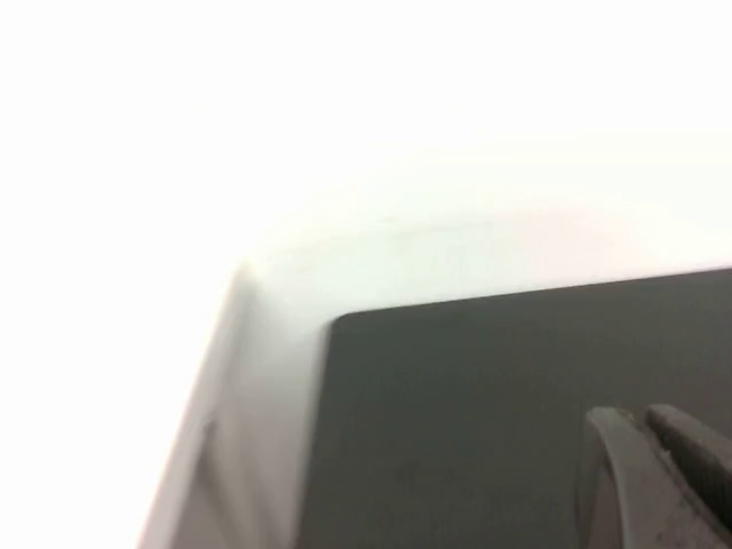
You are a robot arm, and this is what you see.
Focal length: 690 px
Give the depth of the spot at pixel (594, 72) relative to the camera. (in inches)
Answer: 25.2in.
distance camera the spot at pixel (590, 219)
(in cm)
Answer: 70.7cm.
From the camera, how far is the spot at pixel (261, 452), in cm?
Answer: 83.3cm.
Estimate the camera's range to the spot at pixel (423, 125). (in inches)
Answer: 25.7in.
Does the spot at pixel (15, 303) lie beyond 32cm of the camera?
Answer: Yes.
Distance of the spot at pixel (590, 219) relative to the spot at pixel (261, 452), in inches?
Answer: 18.1in.
